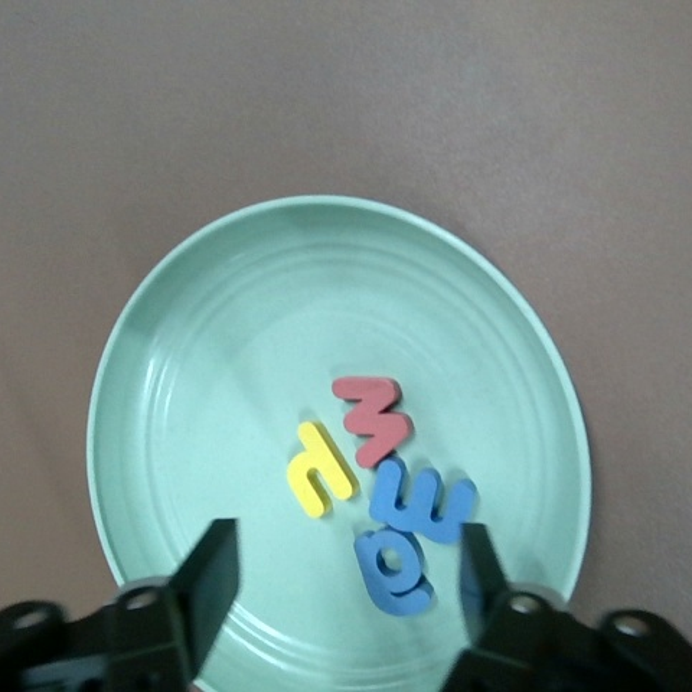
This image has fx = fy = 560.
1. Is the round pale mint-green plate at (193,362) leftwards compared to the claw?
Yes.
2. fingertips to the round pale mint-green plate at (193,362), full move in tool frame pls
0.071 m left, 0.051 m up and 0.078 m forward.
